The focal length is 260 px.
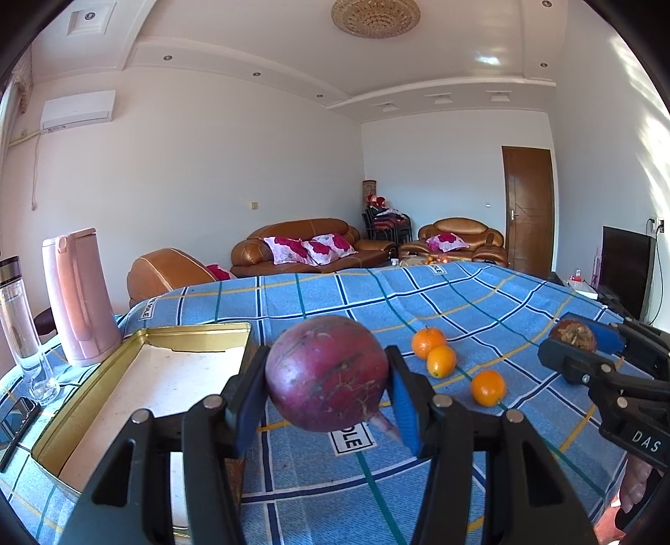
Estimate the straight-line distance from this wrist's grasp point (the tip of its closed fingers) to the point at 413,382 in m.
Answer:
0.054

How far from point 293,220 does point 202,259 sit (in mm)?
1390

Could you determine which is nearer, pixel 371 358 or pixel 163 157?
pixel 371 358

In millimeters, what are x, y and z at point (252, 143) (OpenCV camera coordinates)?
(-928, -1757, 2700)

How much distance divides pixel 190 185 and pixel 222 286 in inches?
93.11

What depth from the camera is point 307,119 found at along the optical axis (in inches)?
129.85

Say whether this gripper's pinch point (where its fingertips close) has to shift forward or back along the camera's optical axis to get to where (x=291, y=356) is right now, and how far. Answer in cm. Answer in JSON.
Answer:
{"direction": "back", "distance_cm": 4.2}

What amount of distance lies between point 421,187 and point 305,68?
271.2 centimetres

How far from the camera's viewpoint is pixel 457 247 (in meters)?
3.143

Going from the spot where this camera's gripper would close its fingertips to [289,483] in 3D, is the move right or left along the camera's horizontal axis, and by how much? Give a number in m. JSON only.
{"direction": "left", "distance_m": 0.030}

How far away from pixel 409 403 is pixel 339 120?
15.637 ft

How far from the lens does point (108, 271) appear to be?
1.700 metres

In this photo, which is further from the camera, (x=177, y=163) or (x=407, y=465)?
(x=177, y=163)

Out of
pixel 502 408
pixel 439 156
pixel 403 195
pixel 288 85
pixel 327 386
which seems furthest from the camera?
pixel 403 195

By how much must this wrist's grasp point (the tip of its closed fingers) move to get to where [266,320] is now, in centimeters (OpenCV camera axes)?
(-10.3, 2.1, 29.2)

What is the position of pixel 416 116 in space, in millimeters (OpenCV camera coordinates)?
(1588, -3047, 3659)

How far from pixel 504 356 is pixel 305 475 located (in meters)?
0.294

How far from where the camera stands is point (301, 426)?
0.088m

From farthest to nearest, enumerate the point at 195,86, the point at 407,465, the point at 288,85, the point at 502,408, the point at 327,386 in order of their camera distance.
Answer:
1. the point at 288,85
2. the point at 195,86
3. the point at 502,408
4. the point at 407,465
5. the point at 327,386

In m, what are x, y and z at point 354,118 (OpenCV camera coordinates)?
(0.500, -3.150, 4.052)

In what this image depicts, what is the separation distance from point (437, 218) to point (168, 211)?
391.8 centimetres

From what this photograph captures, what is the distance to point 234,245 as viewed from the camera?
2762mm

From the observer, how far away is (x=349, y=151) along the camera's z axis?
4.123m

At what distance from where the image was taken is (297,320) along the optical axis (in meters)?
0.434

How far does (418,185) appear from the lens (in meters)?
4.008

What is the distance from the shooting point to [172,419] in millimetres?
67

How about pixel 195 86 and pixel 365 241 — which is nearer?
pixel 195 86
